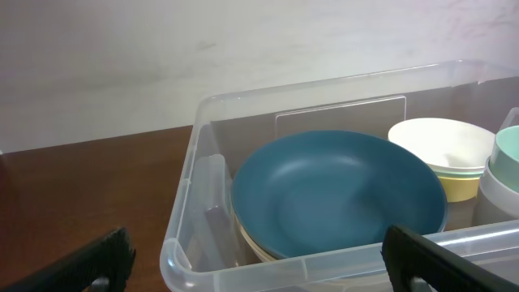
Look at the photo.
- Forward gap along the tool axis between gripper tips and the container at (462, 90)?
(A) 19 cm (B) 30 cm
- B
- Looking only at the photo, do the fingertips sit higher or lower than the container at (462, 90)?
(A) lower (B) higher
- A
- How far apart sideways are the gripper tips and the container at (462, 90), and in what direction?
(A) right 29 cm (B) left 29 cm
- A
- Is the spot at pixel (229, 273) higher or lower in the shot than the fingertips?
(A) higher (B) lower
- B
